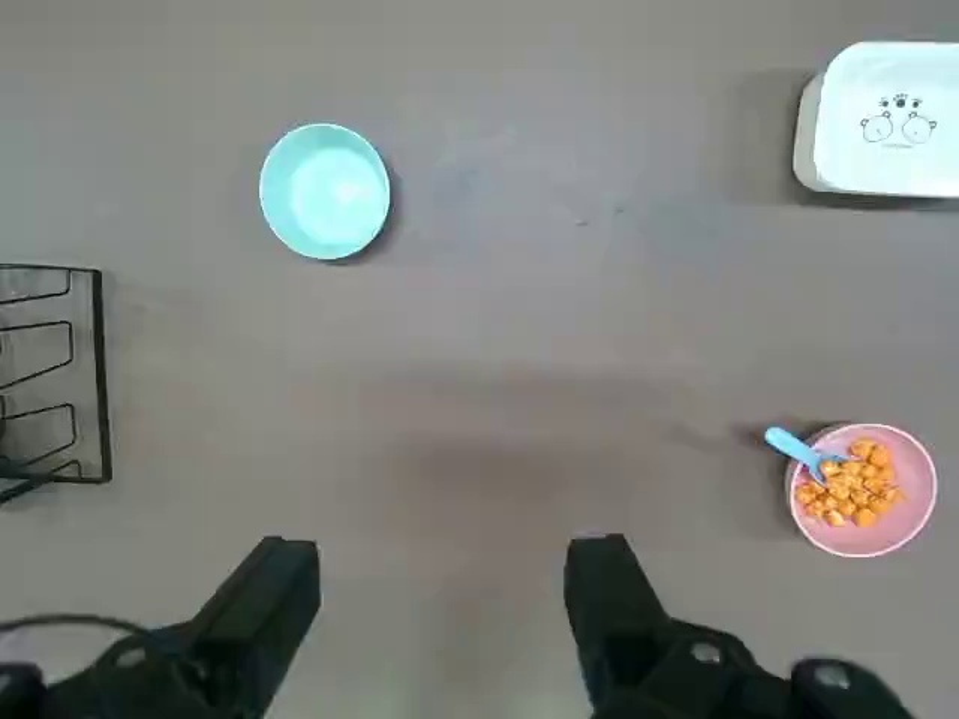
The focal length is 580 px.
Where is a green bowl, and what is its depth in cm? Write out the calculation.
Position in the image: (325, 189)
Edges: (325, 123), (325, 259)
Size in pixels = 259 - 123 = 136 px
Real size: about 12.2 cm
Depth = focal length * real size / size in pixels = 580 * 12.2 / 136 = 52.0 cm
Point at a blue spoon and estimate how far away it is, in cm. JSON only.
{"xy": [794, 451], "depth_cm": 51.8}
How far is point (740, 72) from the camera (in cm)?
53.7
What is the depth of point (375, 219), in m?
0.563
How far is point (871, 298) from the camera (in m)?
0.569
